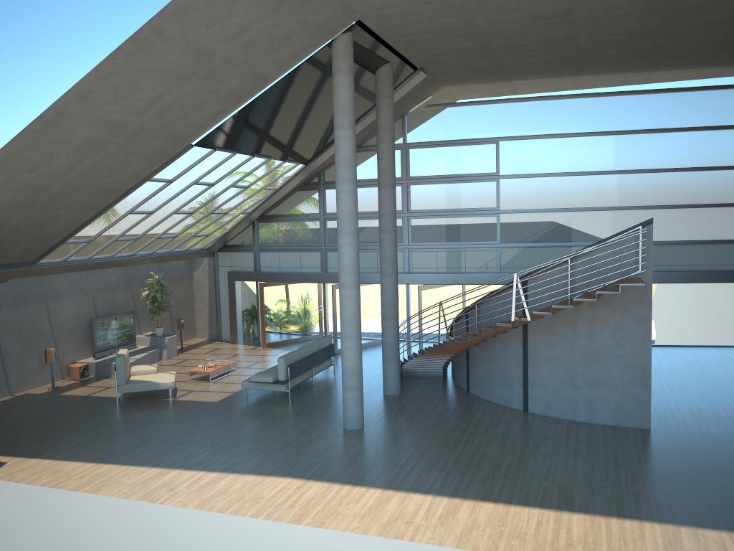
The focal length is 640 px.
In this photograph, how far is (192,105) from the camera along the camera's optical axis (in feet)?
34.8

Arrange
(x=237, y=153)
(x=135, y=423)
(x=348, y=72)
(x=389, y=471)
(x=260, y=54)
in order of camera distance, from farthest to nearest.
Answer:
1. (x=237, y=153)
2. (x=135, y=423)
3. (x=348, y=72)
4. (x=260, y=54)
5. (x=389, y=471)

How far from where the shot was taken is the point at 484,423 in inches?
454

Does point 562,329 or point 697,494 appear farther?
point 562,329

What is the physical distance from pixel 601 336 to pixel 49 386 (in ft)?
40.9

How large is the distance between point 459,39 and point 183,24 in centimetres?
574

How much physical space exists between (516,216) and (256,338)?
936cm

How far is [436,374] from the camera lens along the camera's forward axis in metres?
15.2

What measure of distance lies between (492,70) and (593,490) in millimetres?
9856

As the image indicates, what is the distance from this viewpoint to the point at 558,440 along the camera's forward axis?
10.5 m

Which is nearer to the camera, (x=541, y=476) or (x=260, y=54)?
(x=541, y=476)

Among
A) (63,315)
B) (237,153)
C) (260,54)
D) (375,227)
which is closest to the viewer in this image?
(260,54)

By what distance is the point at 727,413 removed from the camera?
38.5ft

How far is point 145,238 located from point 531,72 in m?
10.2

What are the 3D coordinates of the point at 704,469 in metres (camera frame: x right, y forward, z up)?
(4.89, 9.22, -2.81)

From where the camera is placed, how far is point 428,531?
7.61m

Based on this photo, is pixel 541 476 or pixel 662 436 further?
pixel 662 436

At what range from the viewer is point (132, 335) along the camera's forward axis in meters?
17.6

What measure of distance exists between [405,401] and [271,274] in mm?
7335

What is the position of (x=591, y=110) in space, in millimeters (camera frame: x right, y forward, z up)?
(5609, 15868, 4124)

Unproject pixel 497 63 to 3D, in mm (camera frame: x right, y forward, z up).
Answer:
(2907, 14127, 4707)

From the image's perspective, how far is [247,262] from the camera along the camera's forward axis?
19.7 metres

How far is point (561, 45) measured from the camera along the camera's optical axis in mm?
12780
